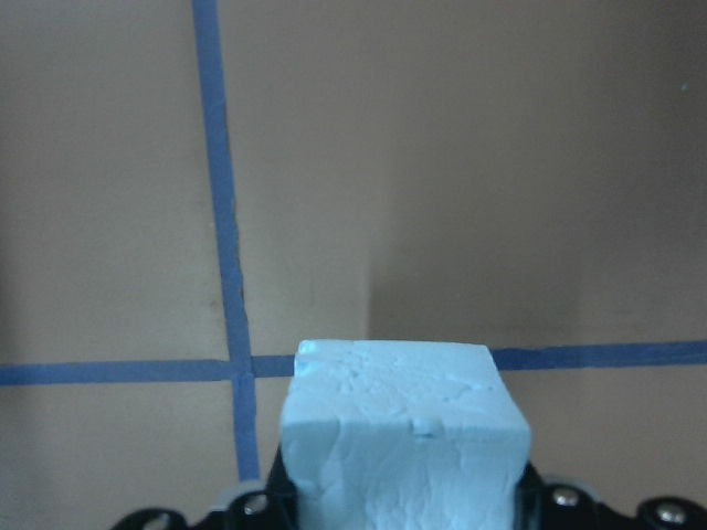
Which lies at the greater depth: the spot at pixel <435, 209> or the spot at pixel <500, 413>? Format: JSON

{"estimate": "spot at pixel <435, 209>"}

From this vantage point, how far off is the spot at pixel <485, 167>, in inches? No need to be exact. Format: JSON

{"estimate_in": 8}

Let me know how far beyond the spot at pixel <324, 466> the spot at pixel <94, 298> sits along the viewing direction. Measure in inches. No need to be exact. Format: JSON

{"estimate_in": 4}

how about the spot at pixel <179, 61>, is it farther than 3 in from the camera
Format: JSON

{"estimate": true}

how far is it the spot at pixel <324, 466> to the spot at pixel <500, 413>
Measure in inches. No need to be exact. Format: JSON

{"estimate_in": 2}

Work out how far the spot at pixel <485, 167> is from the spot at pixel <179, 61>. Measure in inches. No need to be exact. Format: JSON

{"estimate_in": 5}

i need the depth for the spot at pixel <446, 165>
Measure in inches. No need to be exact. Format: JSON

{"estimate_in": 8}

